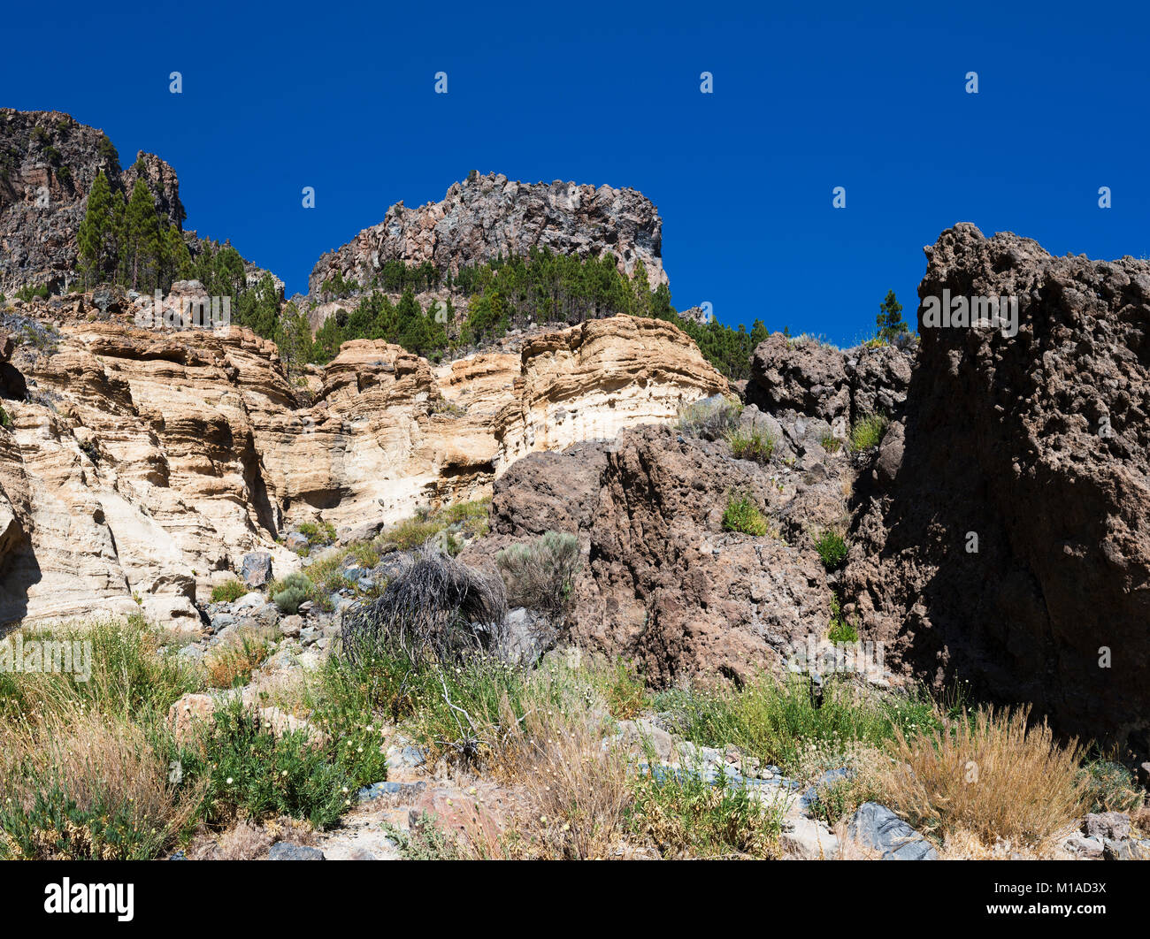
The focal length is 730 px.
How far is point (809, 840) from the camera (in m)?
4.461
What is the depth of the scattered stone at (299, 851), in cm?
434.4
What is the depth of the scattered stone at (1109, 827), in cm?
450.8
